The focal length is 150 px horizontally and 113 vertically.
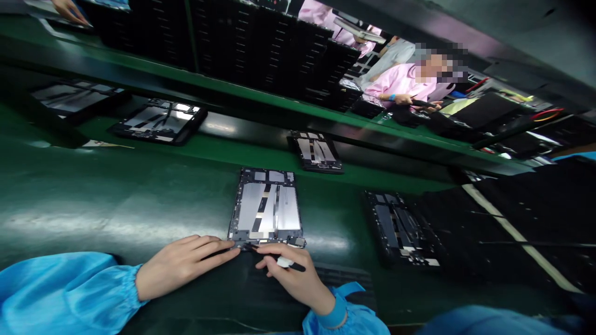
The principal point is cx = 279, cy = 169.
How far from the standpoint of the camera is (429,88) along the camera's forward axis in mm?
1095

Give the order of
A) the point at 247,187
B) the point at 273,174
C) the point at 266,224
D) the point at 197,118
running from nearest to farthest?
1. the point at 266,224
2. the point at 247,187
3. the point at 273,174
4. the point at 197,118

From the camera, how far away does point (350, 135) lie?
105.4 centimetres

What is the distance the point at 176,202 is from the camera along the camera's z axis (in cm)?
31.7

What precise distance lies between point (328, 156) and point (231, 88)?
0.662m

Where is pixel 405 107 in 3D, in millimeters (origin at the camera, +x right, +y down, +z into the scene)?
(933, -605, 1095)

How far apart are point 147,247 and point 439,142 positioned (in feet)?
5.699

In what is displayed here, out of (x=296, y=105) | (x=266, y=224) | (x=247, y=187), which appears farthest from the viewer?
(x=296, y=105)

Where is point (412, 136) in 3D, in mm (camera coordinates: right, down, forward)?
(964, -308, 1072)

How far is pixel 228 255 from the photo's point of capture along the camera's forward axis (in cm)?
24.4

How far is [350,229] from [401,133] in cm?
111.0

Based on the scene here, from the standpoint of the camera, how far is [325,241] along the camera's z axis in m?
0.349

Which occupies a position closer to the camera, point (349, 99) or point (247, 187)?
point (247, 187)

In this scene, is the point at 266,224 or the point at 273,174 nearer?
the point at 266,224

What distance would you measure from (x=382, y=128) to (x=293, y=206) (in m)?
1.085

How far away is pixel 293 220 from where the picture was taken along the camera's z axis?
1.108 feet

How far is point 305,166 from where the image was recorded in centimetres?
48.2

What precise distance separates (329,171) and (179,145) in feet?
1.520

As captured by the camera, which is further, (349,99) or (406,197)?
(349,99)

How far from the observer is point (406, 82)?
1065 mm

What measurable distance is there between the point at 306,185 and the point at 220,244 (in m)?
0.286

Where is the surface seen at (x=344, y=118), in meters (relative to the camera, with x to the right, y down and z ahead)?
(0.407, -0.417, 0.927)

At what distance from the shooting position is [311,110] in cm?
84.6
